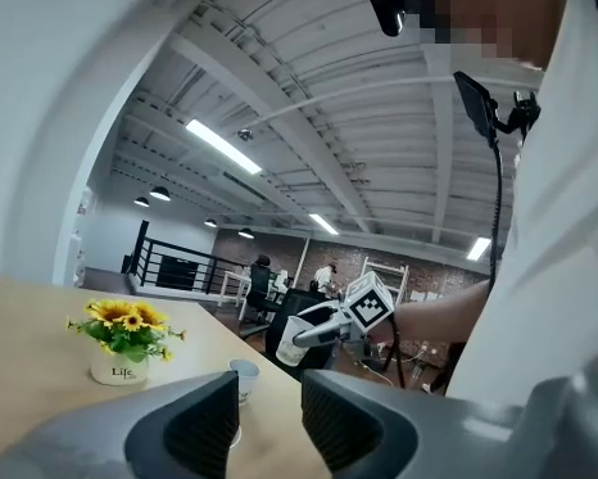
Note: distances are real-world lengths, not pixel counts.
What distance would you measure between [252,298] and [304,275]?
2023 mm

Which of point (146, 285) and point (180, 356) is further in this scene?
point (146, 285)

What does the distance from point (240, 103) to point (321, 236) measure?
338.4 cm

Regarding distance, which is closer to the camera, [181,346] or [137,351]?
[137,351]

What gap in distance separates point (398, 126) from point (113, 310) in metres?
2.613

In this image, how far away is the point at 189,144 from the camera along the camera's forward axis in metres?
2.866

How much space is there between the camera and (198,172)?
13.431 feet

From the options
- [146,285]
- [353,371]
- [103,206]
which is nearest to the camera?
[353,371]

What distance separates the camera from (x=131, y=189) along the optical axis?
3829 millimetres

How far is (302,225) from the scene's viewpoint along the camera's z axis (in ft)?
16.427

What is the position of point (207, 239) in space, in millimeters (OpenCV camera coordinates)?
(-2451, -49, 4859)

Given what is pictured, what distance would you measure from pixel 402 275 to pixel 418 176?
2074 mm

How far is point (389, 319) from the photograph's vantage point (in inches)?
13.00

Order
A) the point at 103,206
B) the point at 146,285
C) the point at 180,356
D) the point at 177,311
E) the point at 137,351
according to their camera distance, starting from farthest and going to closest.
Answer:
the point at 103,206 > the point at 146,285 > the point at 177,311 > the point at 180,356 > the point at 137,351

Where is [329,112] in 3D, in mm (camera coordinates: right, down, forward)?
(371, -1431, 2071)

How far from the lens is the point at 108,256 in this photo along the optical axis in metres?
3.404

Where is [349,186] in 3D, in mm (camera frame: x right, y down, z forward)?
(828, -859, 3188)

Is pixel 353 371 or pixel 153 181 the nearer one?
pixel 353 371

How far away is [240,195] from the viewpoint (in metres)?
4.532

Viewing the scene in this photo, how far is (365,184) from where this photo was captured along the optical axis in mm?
3185

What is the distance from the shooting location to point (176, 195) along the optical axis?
4.505m

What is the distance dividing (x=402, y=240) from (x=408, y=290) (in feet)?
3.365

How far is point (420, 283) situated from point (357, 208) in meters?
1.950
